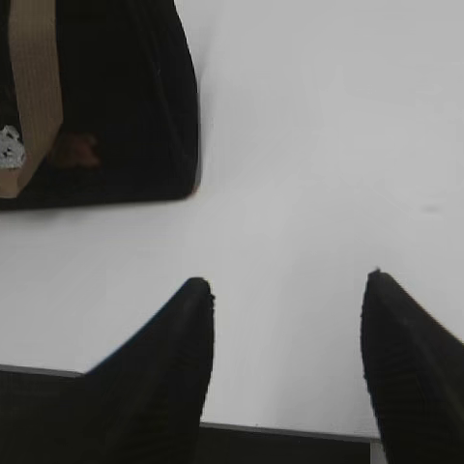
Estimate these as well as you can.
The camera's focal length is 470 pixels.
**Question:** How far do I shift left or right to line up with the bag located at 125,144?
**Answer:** 11.7 cm left

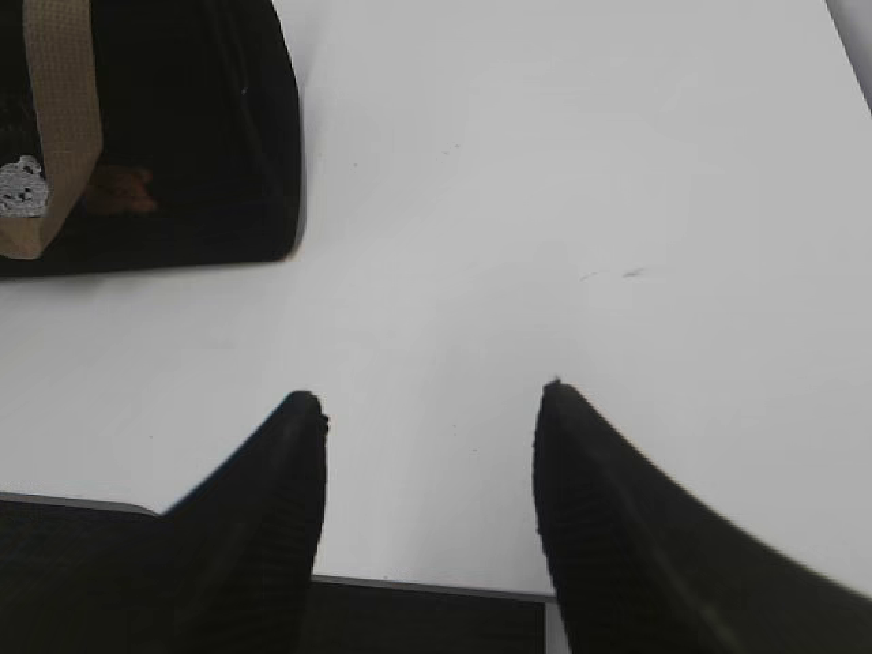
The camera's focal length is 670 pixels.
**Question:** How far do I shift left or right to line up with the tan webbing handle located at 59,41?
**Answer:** 14.6 cm left

